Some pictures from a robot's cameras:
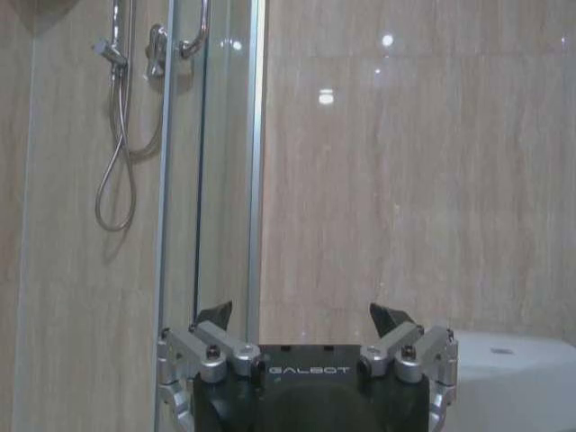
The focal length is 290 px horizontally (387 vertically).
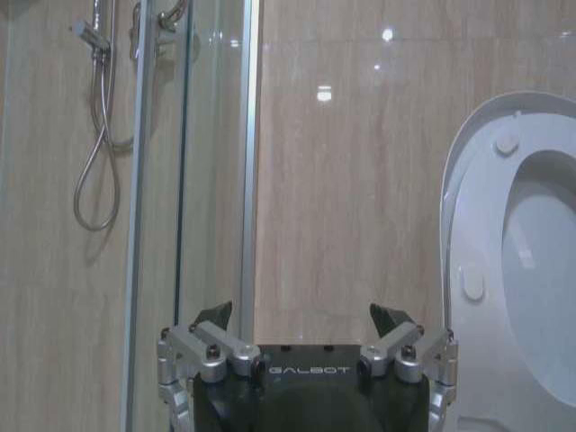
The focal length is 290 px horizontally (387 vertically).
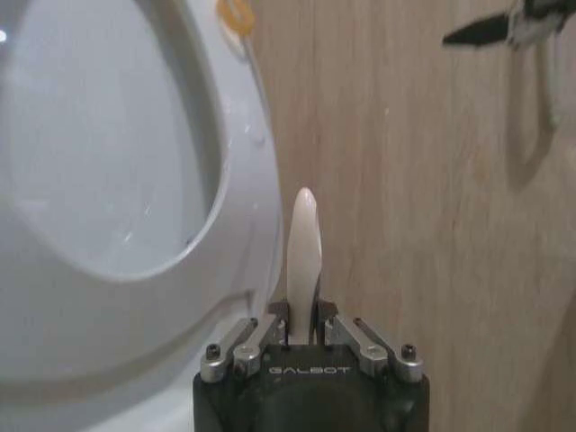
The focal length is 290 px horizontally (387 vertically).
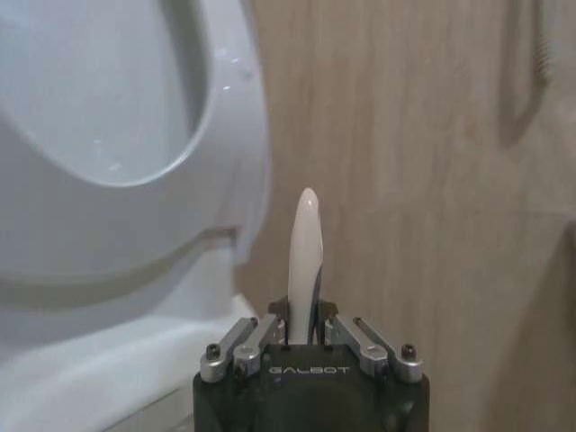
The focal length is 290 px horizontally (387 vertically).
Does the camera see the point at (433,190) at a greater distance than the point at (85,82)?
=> Yes.
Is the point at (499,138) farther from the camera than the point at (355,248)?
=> No.
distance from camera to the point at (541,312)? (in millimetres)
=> About 448 mm.
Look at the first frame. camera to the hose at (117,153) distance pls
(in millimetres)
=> About 962 mm.
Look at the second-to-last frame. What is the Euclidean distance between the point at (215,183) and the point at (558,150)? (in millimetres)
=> About 512 mm.
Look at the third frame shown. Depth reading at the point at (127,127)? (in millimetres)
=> About 318 mm.
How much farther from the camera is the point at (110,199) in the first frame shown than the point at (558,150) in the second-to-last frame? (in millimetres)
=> 521 mm.
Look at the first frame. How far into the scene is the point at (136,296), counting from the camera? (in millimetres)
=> About 929 mm.
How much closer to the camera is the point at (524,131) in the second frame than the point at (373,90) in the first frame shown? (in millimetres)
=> 382 mm.
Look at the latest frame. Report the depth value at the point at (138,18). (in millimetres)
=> About 329 mm.
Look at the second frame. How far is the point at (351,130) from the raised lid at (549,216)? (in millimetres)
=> About 465 mm.
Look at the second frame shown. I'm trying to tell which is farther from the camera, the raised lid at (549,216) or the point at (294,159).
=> The point at (294,159).
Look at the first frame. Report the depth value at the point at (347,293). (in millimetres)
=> About 855 mm.
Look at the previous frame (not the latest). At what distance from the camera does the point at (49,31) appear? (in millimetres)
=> About 275 mm.
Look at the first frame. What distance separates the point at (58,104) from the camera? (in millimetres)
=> About 1014 mm.
